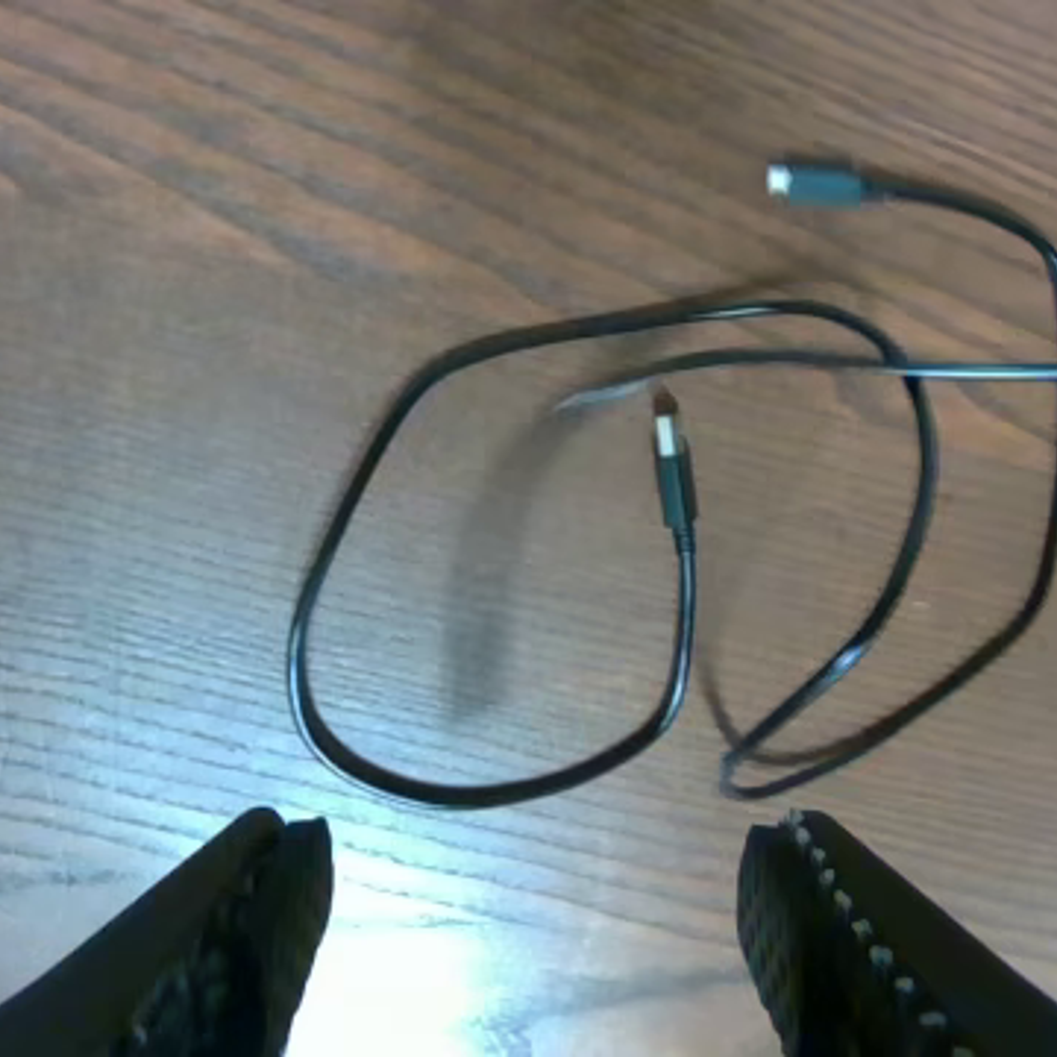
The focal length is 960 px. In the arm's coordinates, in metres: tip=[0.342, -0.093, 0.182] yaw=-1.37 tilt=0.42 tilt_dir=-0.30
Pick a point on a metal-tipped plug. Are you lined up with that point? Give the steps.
Metal-tipped plug: pixel (670, 441)
Going straight down, the gripper lands at: (398, 585)
Offset right in the picture ≈ 0.082 m
Offset up in the picture ≈ 0.042 m
Picture right, in the arm's axes = (cos(yaw), sin(yaw)) = (cos(-1.37), sin(-1.37)) = (0.199, -0.980)
Picture up, in the arm's axes = (-sin(yaw), cos(yaw)) = (0.980, 0.199)
Move = offset right × picture right + offset up × picture up = 0.082 × (0.199, -0.980) + 0.042 × (0.980, 0.199) = (0.057, -0.072) m
Target = tip + move = (0.342, -0.093) + (0.057, -0.072) = (0.399, -0.165) m
Length of the move = √(0.057² + (-0.072)²) = 0.092 m
Lined up (within 0.02 m)? 0.092 ≥ 0.02, so no
